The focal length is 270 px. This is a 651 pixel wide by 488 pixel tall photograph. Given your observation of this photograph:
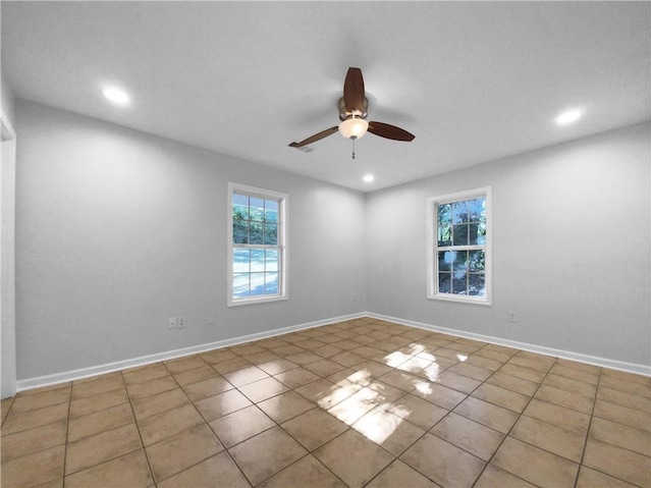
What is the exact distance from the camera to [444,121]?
9.32ft

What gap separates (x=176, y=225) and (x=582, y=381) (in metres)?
4.61

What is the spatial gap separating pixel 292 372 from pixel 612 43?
143 inches

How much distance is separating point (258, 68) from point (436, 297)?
402 centimetres

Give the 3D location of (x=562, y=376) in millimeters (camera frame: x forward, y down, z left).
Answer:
(2725, 1329, -2384)

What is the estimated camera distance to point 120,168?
9.71 ft

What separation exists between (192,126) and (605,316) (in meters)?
5.04

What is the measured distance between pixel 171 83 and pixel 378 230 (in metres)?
4.06

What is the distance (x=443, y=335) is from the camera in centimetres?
418

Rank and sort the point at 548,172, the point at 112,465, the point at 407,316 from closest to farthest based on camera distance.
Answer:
the point at 112,465 < the point at 548,172 < the point at 407,316

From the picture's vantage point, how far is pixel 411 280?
4.84m

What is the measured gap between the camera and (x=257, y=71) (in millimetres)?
2112

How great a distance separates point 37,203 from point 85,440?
6.99 ft

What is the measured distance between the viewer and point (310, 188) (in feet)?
15.5

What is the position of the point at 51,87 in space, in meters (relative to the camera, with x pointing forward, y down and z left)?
(2.30, -1.32, 2.31)

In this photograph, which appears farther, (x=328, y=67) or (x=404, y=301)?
(x=404, y=301)

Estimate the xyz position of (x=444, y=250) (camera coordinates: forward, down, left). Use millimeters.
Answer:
(4554, 101, -2000)

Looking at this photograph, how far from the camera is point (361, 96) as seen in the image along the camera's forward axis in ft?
6.49

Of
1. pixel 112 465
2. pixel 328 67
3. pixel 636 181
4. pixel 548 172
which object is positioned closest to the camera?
pixel 112 465

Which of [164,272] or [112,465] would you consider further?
[164,272]

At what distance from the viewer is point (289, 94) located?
2391 millimetres

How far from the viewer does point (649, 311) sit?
9.16 feet
